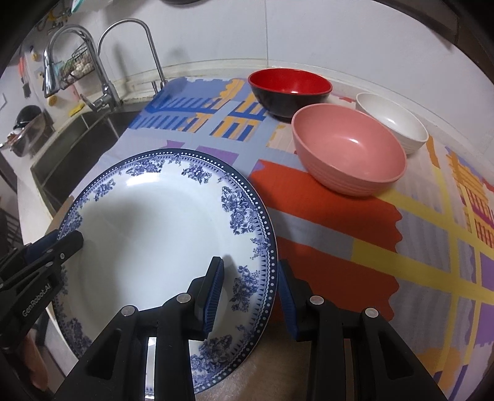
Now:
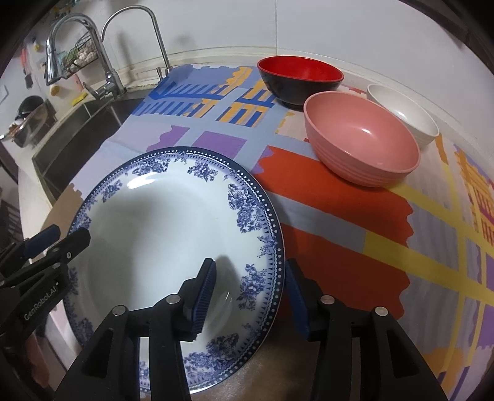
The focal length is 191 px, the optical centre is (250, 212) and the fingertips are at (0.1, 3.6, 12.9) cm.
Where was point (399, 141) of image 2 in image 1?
[386, 150]
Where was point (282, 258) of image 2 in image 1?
[275, 260]
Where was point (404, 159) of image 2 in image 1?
[391, 167]
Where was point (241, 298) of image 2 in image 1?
[234, 300]
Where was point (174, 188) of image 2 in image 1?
[169, 190]
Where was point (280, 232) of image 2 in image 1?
[273, 234]
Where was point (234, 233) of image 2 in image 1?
[228, 235]
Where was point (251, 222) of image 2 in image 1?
[245, 224]
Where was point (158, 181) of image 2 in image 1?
[152, 182]
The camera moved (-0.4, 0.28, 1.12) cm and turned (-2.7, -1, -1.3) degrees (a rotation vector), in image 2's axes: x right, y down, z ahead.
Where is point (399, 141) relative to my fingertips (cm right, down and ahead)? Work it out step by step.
Match in image 1: (386, 150)
Lens distortion: too large to triangulate
Estimated depth ≈ 15.3 cm
Right of the camera ≈ 16.6 cm
Down from the camera ≈ -8.0 cm
Offset = (right, down, depth) − fingertips = (16.6, -8.0, 15.3) − (0.1, 3.6, 12.9) = (16.5, -11.6, 2.4) cm
If I closed now, would that point be between the fingertips? no
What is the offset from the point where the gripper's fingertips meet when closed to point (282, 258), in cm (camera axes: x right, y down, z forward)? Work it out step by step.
Match in image 1: (275, 260)
Lens distortion: small
Corrected for the turn = (275, 260) rotated by (2.7, 1, 1.3) degrees = (277, 251)
Disparity in y = 251 − 258 = -7 px, too small to triangulate
Estimated depth ≈ 11.7 cm
Right of the camera = (x − centre x) × depth / focal length = (282 − 250) × 11.7 / 191 = 2.0 cm
Down from the camera = (y − centre y) × depth / focal length = (258 − 212) × 11.7 / 191 = 2.8 cm
Offset = (right, down, depth) − fingertips = (2.0, 2.8, 11.7) − (0.1, 3.6, 12.9) = (1.9, -0.8, -1.2) cm
If I closed now, would that point be between the fingertips? maybe
